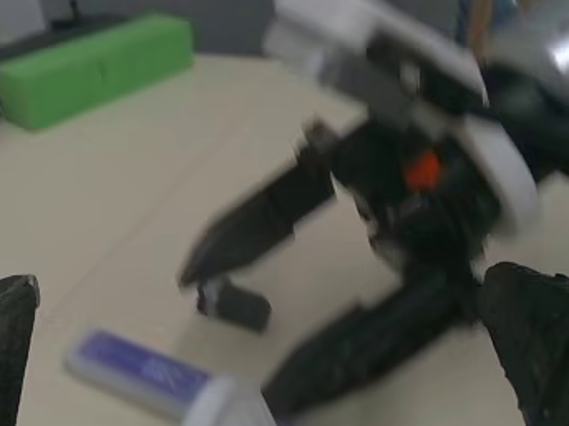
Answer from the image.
> Find the distance between the surface at (80, 300) and the camera. A rough figure will do.
348 mm.
> Depth reading at the purple marker at (148, 372)? A rough figure will do.
The purple marker at (148, 372) sits about 292 mm away.
> Guess how far the surface at (131, 241) is from the lens. A rough figure will do.
It's about 398 mm away.
> Camera-to-surface at (352, 345) range? A rough figure will do.
The surface at (352, 345) sits about 207 mm away.
> From the camera, how far is the surface at (475, 98)? A rough figure will do.
I'd say 198 mm.
> Find how much deeper the surface at (163, 78) is than the surface at (530, 289) in this image. A rough figure will do.
566 mm behind.
> From where this photo was taken, how far away is the surface at (508, 287)? A rough figure will do.
I'd say 99 mm.
